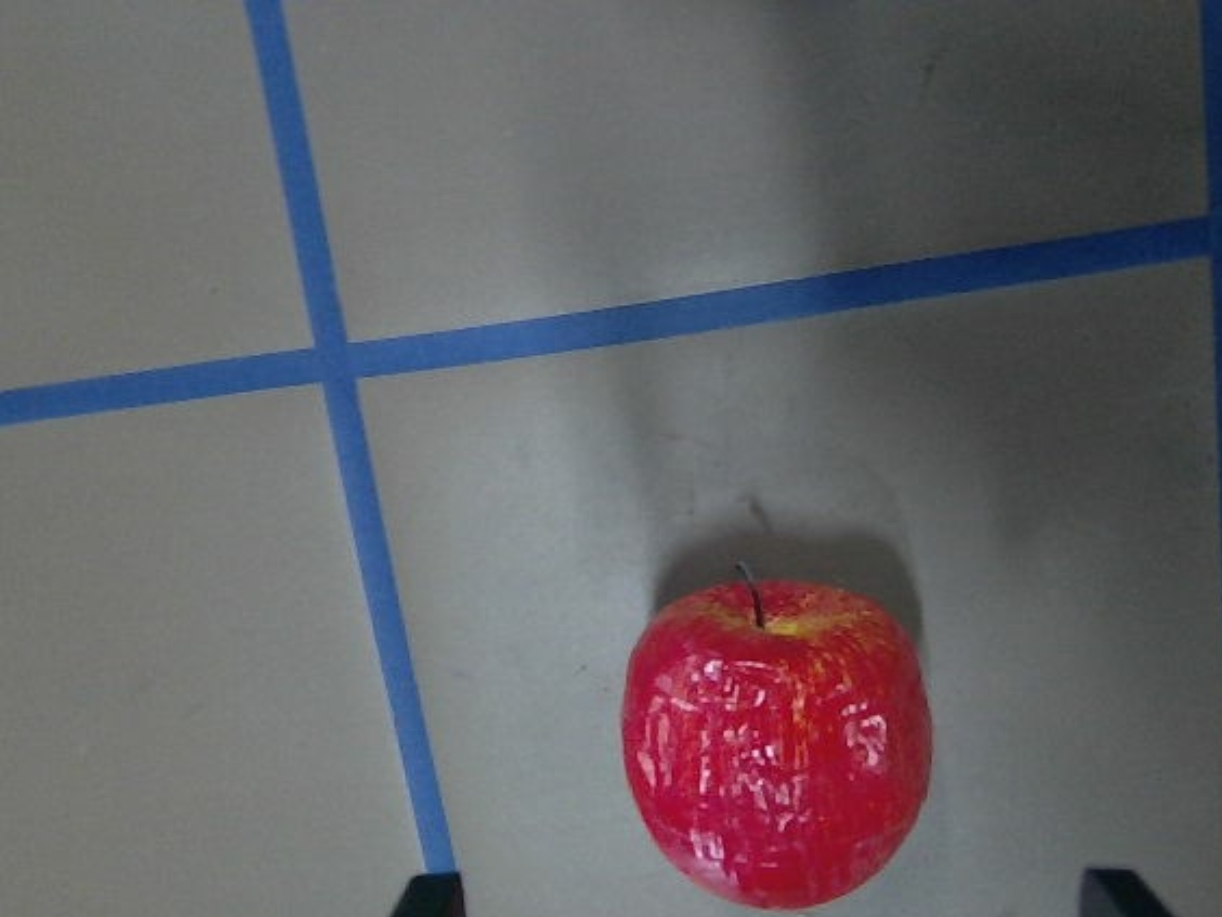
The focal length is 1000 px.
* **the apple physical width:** 73 mm
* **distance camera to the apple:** 221 mm
